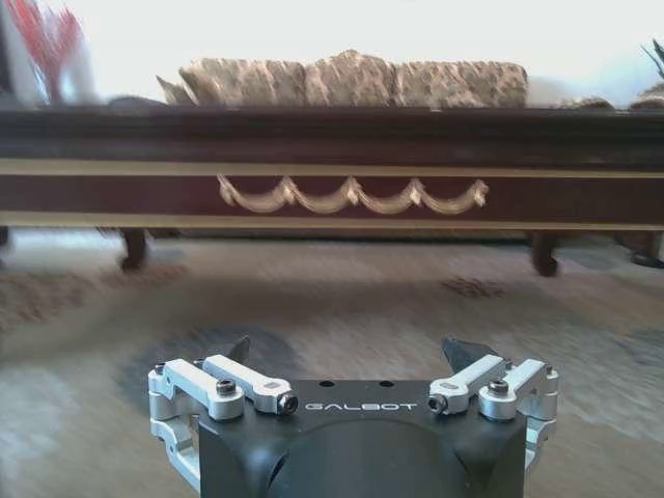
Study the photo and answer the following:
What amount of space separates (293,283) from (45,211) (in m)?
0.782

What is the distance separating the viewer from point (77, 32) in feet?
8.195

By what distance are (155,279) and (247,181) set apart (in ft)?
2.800

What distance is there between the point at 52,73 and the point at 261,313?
237.3 cm

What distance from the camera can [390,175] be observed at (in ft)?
2.276

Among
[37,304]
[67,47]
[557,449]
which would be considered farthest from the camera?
[67,47]

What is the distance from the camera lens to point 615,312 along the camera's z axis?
1.148 meters

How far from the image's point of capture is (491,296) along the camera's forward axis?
4.174 feet

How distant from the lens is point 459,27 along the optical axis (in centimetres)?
252.7

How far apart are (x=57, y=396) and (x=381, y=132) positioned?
0.746 metres

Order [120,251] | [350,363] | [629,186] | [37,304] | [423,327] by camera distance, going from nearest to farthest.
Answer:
[629,186] < [350,363] < [423,327] < [37,304] < [120,251]

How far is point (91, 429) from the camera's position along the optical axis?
654 mm

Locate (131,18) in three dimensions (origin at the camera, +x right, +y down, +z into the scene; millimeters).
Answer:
(-1224, -1464, 2523)

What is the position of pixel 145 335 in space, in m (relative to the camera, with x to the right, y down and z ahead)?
(-0.439, 0.204, 0.981)

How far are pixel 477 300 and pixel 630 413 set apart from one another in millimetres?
548

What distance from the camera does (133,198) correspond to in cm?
70.7

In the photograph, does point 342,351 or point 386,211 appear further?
point 342,351

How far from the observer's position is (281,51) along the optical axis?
257.0cm

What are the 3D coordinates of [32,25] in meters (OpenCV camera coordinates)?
(-1.702, -1.311, 2.338)

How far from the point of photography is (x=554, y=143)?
0.671m

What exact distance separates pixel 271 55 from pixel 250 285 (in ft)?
6.043

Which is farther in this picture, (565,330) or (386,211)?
(565,330)

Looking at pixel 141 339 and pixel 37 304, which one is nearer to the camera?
pixel 141 339
